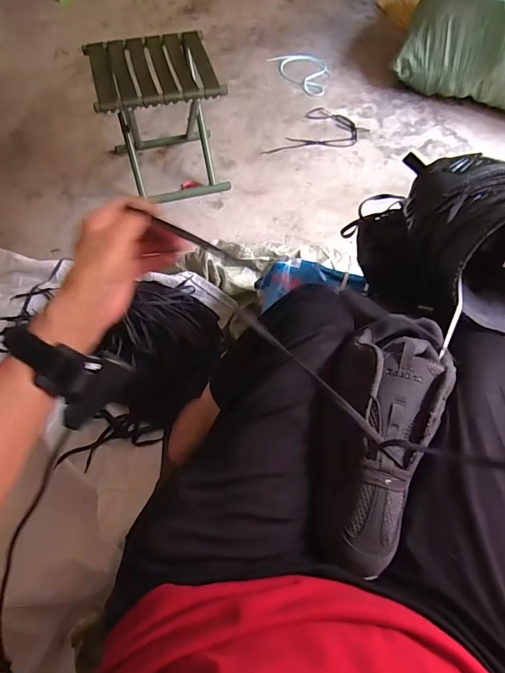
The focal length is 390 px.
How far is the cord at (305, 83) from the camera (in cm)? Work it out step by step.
Edges: (270, 58), (322, 95)
Physical span ~ 23.4 cm
Apparent span = sqrt((322 - 270)**2 + (95 - 58)**2) = 64 px
Depth = focal length * physical span / apparent span = 390 * 23.4 / 64 = 142.6 cm
